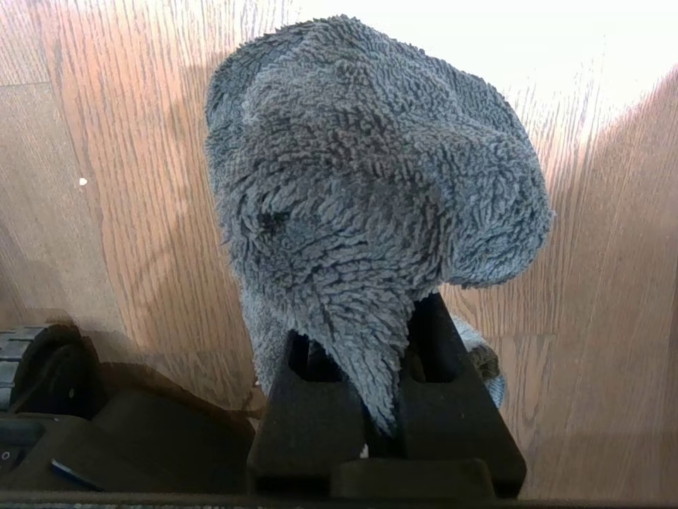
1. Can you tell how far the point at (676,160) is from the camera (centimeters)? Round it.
about 46 cm
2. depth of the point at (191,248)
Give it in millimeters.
about 480 mm
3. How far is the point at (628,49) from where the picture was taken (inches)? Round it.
about 17 in
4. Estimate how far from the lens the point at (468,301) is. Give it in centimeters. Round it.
about 52 cm
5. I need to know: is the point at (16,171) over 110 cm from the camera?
nope
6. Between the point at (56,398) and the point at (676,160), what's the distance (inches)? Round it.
about 26 in
